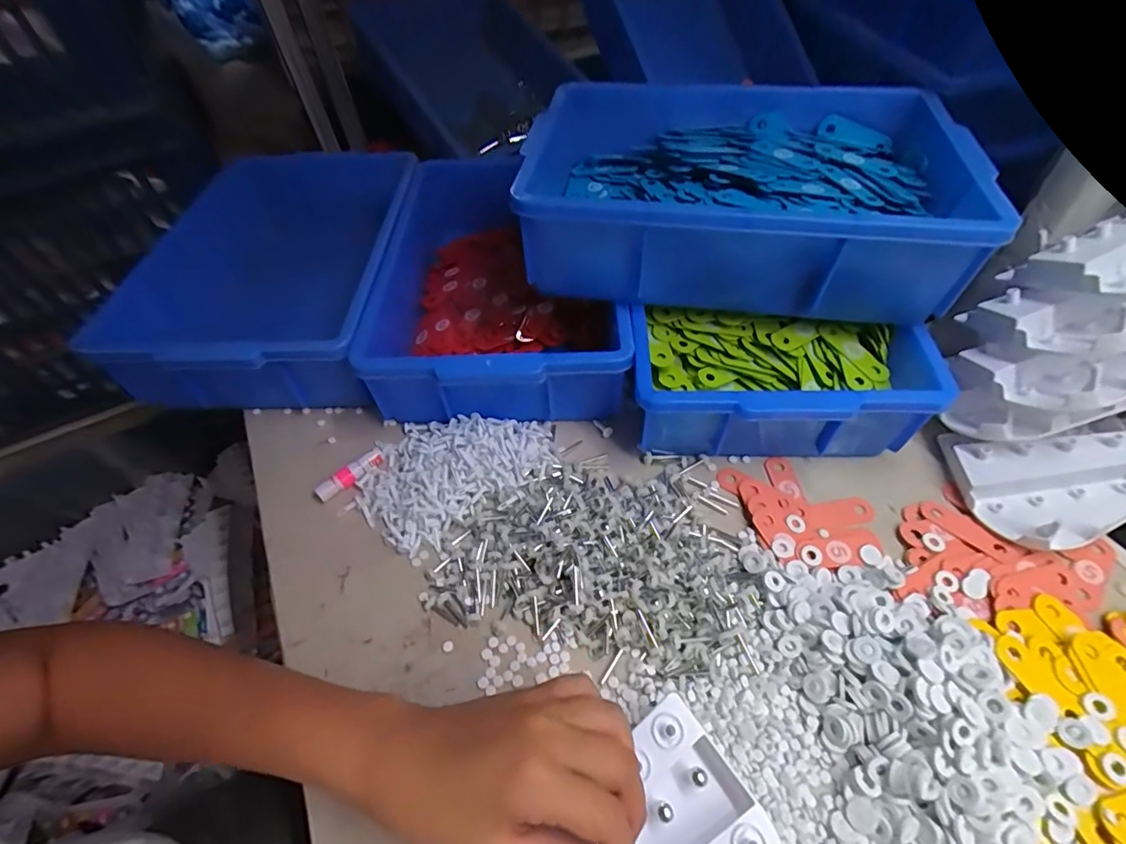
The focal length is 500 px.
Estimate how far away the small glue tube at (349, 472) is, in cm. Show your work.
Edges: (314, 496), (384, 454)
Real span ≈ 7.5 cm
Span in pixels = √((384 - 314)² + (496 - 454)²) = 82 px
Distance = focal length · real span / span in pixels = 500 · 7.5 / 82 = 45.7 cm
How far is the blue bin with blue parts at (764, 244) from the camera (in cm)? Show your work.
Edges: (512, 209), (1019, 215)
Real span ≈ 47.8 cm
Span in pixels = √((1019 - 512)² + (215 - 209)²) = 507 px
Distance = focal length · real span / span in pixels = 500 · 47.8 / 507 = 47.1 cm
